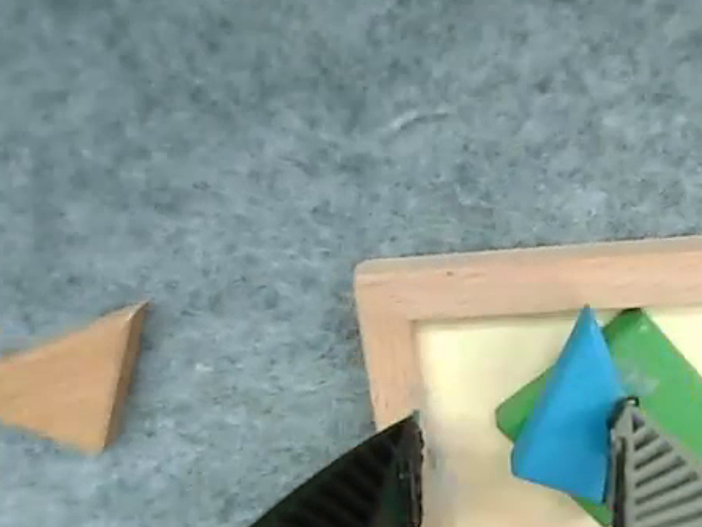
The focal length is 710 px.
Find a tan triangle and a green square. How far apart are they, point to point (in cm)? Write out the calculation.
Tan triangle: at (63, 388), depth: about 13.7 cm
Green square: at (671, 404), depth: about 13.5 cm
Difference in the image plane: about 11.6 cm
Depth difference = 13.7 - 13.5 = 0.2 cm
Straight-line distance = sqrt(difference in the image plane^2 + depth difference^2) = sqrt(11.6^2 + 0.2^2) = 11.6 cm
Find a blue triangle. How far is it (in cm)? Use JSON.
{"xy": [560, 420], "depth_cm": 12.5}
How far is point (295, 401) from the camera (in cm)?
14.8
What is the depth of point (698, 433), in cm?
13.8
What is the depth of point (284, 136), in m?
0.124
